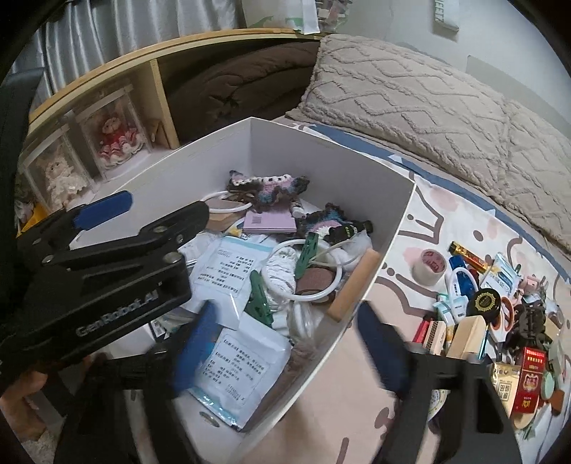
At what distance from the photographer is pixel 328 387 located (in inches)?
7.45

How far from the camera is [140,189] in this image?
0.214 m

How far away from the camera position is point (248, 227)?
0.262 metres

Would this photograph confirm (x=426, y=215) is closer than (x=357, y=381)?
No

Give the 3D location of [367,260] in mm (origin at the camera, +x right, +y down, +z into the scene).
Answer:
(72, 13, 189)

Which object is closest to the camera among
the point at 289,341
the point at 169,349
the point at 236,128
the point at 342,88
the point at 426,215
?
the point at 169,349

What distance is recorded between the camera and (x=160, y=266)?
0.074m

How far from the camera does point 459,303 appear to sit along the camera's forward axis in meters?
0.213

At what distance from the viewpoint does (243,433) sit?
0.136 metres

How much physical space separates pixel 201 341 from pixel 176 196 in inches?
9.63

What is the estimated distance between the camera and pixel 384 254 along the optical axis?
165 mm

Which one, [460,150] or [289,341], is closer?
[289,341]

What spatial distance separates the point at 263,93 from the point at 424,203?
1.544 feet

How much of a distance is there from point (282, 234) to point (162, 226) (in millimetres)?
187

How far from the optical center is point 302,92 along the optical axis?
59.3 cm

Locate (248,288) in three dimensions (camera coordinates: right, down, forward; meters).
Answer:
(-0.036, 0.038, 0.197)

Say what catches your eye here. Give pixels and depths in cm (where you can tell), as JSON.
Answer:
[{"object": "black round tin", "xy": [484, 302]}, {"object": "tape roll", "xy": [430, 266], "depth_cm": 25.0}, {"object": "red box", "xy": [532, 378]}]

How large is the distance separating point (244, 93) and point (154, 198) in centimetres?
37.0
